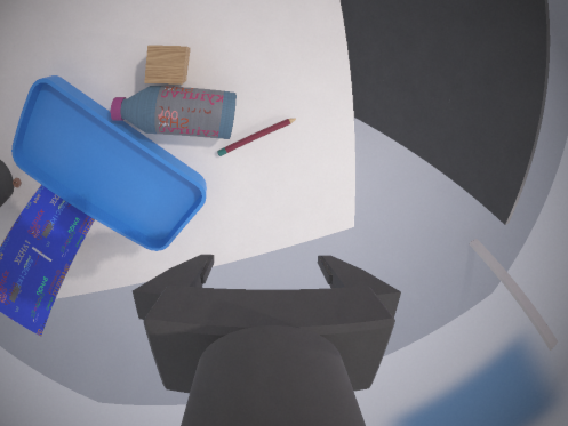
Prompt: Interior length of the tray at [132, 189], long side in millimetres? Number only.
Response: 307

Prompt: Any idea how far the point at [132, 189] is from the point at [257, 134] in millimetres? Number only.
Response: 208

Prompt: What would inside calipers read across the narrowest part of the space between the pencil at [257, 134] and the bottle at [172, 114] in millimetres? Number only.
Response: 23

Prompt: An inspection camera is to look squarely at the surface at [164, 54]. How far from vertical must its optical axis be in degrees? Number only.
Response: 0

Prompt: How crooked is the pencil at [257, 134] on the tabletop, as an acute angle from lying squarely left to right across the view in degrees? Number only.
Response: 20

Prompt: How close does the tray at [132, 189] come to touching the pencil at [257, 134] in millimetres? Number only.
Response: 42

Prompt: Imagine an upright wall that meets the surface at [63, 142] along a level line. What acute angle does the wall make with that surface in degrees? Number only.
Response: 90

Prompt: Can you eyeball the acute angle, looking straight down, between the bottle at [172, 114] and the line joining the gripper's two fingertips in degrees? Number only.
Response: 11

